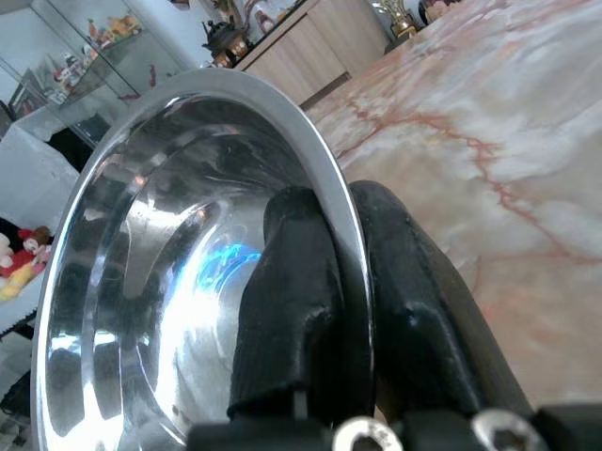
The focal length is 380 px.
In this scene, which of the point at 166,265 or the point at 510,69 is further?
the point at 510,69

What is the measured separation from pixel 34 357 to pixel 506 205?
26.7 centimetres

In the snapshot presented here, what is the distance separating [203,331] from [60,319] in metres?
0.059

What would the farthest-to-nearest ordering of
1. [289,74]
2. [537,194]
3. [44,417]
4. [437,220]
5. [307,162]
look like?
1. [289,74]
2. [437,220]
3. [537,194]
4. [44,417]
5. [307,162]

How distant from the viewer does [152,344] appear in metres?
0.157

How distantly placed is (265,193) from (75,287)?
9.2 centimetres

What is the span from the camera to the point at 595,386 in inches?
5.70

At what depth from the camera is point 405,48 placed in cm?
83.4

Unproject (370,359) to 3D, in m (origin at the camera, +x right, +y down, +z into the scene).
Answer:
(0.011, 0.023, 0.063)

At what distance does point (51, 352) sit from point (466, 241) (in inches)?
9.15

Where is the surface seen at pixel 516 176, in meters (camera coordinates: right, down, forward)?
(0.150, -0.031, 0.262)

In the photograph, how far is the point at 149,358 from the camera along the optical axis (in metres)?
0.155

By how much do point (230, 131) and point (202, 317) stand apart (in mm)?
76

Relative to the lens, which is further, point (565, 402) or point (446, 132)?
point (446, 132)

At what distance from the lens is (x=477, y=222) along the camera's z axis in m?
0.255

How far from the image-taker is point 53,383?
0.475 ft

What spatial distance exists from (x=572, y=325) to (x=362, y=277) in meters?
0.156

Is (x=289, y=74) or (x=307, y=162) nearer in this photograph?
(x=307, y=162)

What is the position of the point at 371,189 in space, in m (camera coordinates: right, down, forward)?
(0.014, -0.007, 0.078)

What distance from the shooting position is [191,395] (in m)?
0.146

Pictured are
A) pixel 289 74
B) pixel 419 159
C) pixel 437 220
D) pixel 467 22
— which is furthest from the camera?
pixel 289 74

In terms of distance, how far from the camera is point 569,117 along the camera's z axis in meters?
0.270

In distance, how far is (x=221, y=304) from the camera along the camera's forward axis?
0.489 ft
